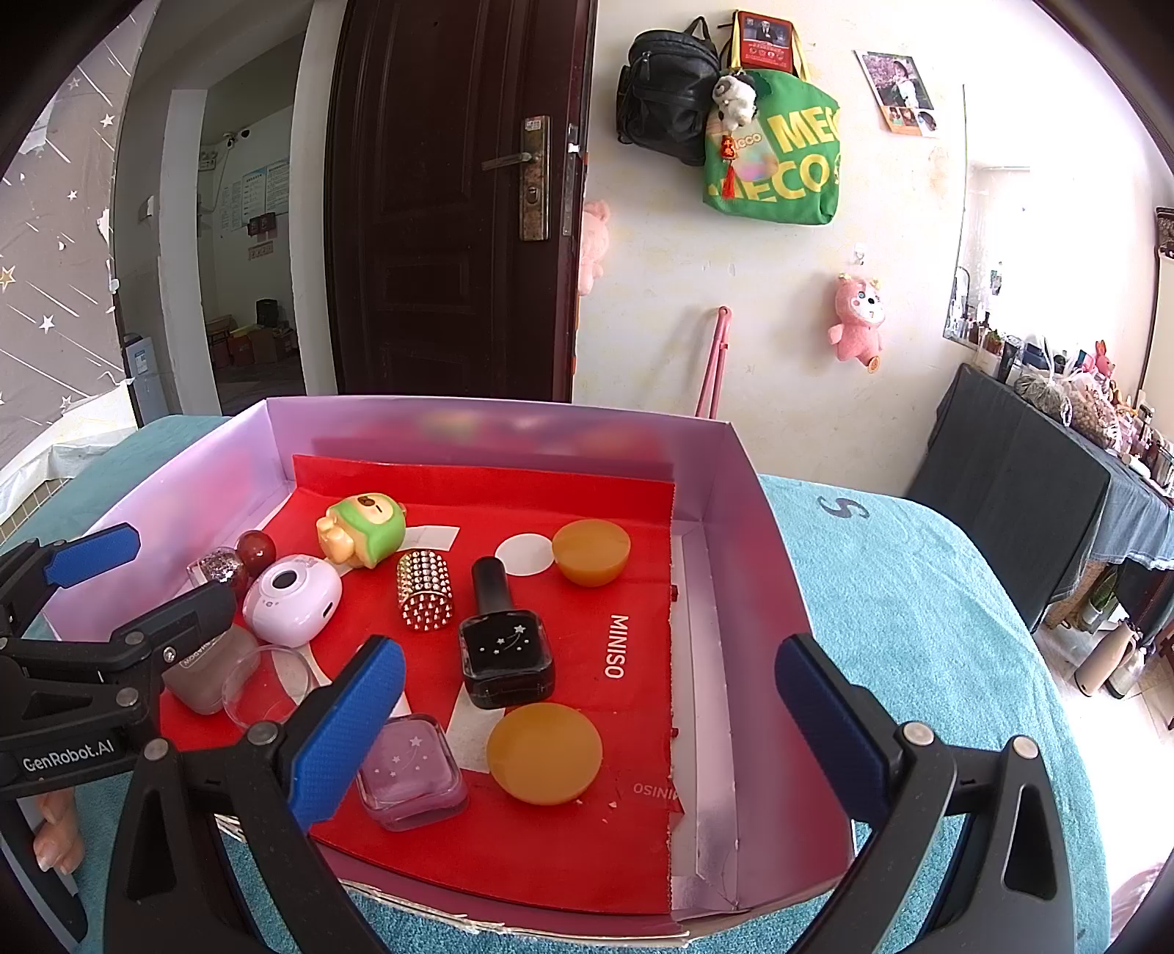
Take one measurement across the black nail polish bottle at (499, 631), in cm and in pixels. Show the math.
Real size: about 3.3 cm
Endpoints: (458, 638), (543, 625)
Size in the image = sqrt((543 - 458)^2 + (638 - 625)^2) = 86 px
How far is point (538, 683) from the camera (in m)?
0.15
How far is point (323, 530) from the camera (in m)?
0.19
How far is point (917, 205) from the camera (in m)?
0.73
